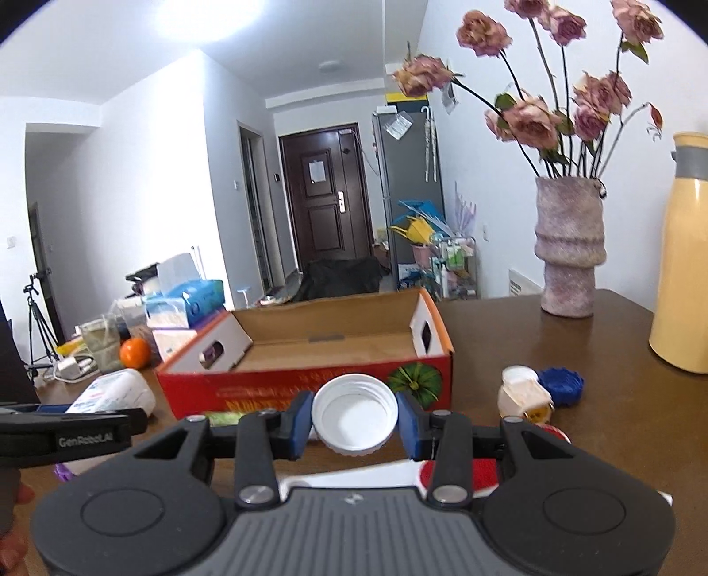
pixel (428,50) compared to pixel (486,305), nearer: Pixel (486,305).
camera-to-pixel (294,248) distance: 4.8 m.
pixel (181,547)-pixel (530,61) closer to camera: Pixel (181,547).
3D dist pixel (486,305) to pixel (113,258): 3.6 m.
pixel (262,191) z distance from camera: 3.8 m.
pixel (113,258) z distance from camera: 2.7 m.
